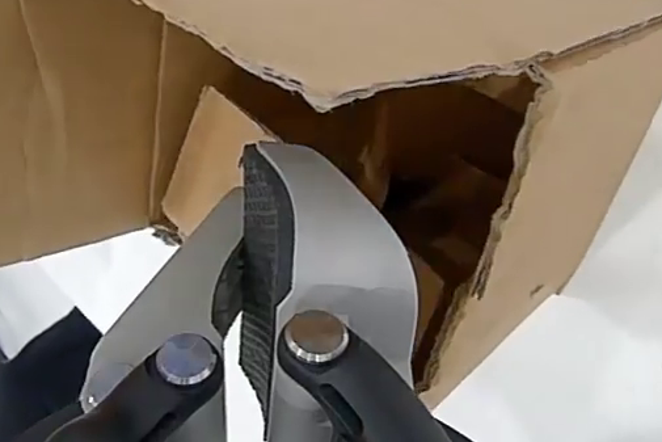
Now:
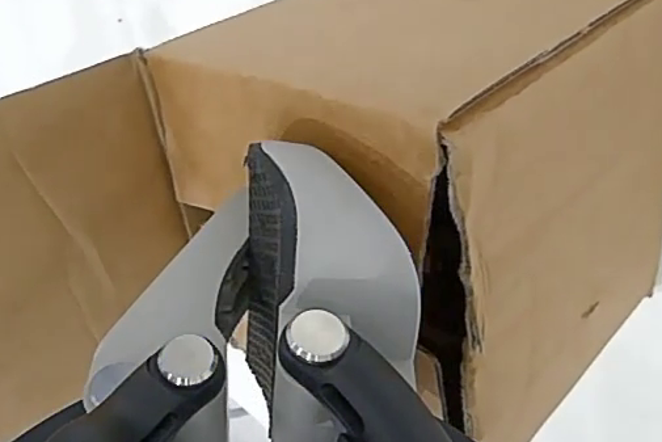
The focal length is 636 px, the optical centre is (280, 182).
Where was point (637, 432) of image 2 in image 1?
[561, 339]
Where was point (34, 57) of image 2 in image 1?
out of view
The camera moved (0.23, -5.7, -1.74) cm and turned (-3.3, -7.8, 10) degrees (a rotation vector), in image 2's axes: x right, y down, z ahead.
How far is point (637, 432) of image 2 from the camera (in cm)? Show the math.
In image 1: (561, 339)
Lens distortion: too large to triangulate
Depth by eye ~ 18.6 cm
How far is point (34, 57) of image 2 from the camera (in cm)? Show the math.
In image 1: out of view, so can't triangulate
Depth by eye ~ 41.6 cm
